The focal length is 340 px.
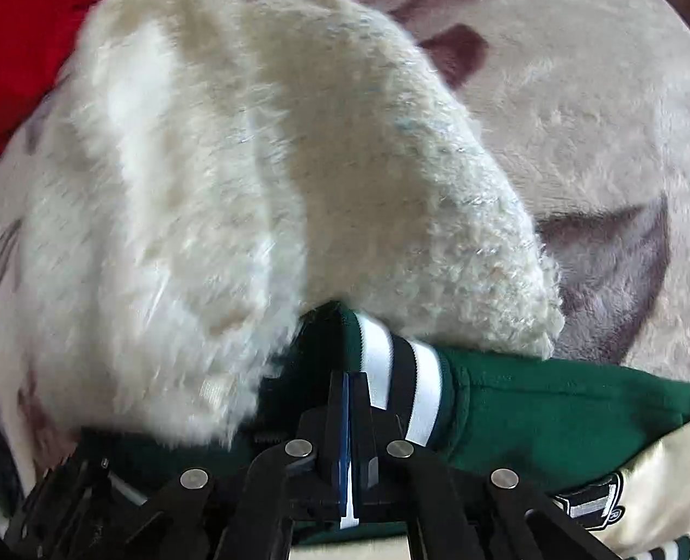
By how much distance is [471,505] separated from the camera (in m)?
0.059

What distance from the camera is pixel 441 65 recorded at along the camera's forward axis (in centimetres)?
20.0

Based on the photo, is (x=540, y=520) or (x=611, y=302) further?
(x=611, y=302)

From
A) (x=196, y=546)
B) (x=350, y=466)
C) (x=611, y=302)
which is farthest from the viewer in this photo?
(x=611, y=302)

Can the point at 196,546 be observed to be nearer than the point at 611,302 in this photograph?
Yes

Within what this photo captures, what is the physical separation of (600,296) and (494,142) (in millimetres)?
119

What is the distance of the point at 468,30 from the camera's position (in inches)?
7.76

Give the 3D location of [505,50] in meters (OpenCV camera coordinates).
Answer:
(0.121, -0.177, 0.190)

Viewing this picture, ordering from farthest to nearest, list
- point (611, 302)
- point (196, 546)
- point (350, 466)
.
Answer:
point (611, 302), point (350, 466), point (196, 546)

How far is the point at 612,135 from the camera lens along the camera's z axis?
16.8 centimetres

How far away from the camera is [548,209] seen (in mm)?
178

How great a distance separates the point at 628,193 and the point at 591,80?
96mm

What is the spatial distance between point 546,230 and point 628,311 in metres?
0.081

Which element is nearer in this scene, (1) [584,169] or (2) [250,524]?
(2) [250,524]

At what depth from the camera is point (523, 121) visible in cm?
18.5

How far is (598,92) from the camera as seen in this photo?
17.1 cm

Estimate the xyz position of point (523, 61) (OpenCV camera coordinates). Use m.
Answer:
(0.132, -0.166, 0.186)

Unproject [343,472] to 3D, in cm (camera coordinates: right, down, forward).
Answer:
(0.0, 4.5, 7.0)

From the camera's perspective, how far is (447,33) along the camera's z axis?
20.1cm

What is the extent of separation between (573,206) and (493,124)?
7.5 centimetres

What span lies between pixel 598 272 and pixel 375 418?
0.576 feet

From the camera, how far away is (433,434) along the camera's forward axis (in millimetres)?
133
